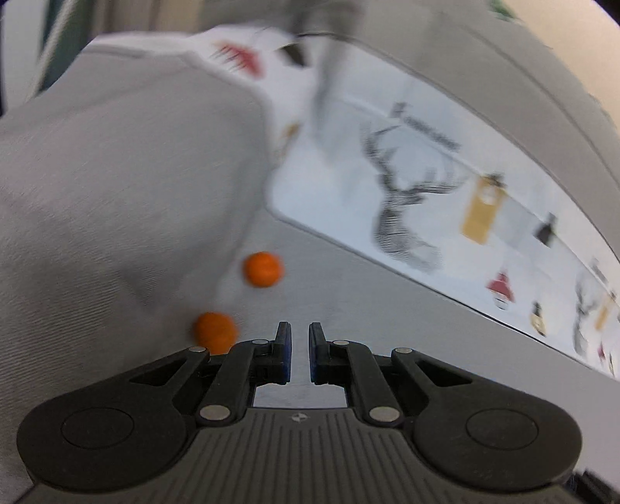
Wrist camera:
How far into the scene is the grey cushion @ 116,194, counting from the camera (cm)?
12.0 centimeters.
What distance separates the surface at 126,225 from the grey cushion @ 116,194 (cm)?
1.6 centimeters.
The surface at 467,303 is how far from the camera (cm)?
40.2 centimeters.
Find the depth of the surface at 389,35. Measure in cm.
32.1 centimeters.
The surface at 385,348 — depth (cm)?
30.6 centimeters.
Report the depth value at the surface at 424,348. Measure in cm.
32.4 centimeters.
what is distance of the surface at 329,57 to the camera
Measure in cm.
35.7 centimeters.
